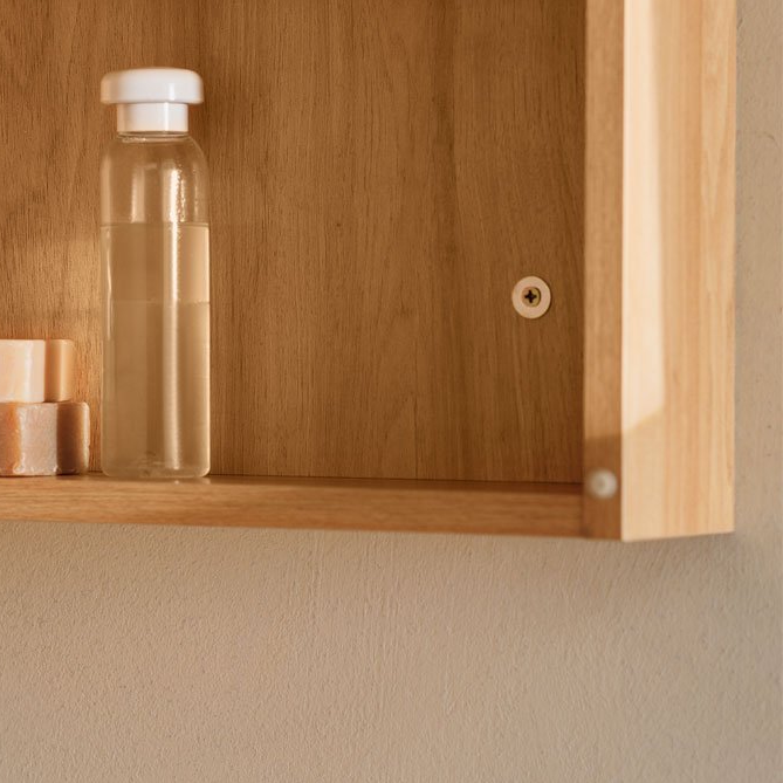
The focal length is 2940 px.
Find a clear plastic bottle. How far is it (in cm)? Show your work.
Position in the image: (153, 282)
Opposite edges: (153, 68), (153, 479)
Size in the image = 479 - 68 = 411 px
True size ≈ 16.2 cm
Distance from the camera = focal length × true size / size in the image = 2940 × 16.2 / 411 = 115.9 cm
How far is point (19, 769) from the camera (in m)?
1.25
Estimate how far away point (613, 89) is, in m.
1.03
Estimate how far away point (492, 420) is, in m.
1.15
